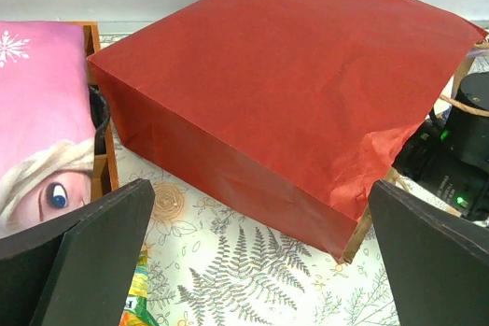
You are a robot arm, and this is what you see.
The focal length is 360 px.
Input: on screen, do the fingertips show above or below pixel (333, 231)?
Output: Above
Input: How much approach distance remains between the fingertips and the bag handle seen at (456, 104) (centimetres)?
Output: ~11 cm
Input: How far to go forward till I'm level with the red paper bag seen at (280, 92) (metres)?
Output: ~0.13 m
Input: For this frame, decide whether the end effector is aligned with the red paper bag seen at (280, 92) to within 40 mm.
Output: No
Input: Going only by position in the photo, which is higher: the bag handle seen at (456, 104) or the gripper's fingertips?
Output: The bag handle seen at (456, 104)
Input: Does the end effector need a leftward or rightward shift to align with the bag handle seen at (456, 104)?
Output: Right
